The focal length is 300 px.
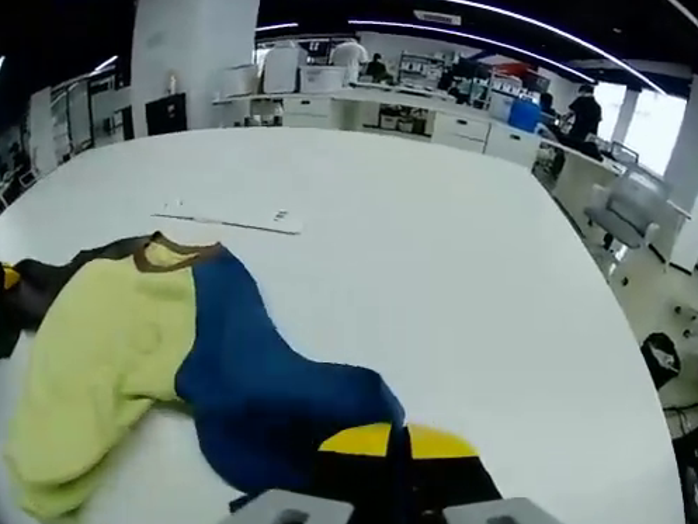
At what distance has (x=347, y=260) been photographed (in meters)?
0.33

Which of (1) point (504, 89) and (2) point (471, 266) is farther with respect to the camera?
(1) point (504, 89)

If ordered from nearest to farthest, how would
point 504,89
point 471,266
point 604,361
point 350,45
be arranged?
point 604,361 → point 471,266 → point 350,45 → point 504,89

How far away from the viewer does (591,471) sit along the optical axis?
0.402 ft

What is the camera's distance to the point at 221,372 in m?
0.19

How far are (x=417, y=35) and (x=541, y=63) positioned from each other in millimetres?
2709

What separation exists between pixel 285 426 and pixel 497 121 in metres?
2.42

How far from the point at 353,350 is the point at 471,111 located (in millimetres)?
2548

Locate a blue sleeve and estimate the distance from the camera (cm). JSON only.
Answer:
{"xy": [260, 374], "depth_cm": 18.9}

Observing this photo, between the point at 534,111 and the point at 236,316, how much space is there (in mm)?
2405

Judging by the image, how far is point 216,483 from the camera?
5.28 inches

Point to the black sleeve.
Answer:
[35,290]

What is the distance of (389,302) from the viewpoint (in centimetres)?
27.5

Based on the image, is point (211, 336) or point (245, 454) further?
point (211, 336)

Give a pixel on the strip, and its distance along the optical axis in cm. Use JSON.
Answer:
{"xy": [232, 219], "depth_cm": 39.0}

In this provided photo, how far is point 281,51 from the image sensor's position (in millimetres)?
1803

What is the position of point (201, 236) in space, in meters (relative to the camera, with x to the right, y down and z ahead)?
(-0.196, -0.036, 0.358)

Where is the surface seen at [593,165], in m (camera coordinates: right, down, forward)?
(2.238, -0.992, 1.982)

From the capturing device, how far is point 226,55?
84.21 inches

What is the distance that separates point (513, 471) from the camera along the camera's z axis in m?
0.14
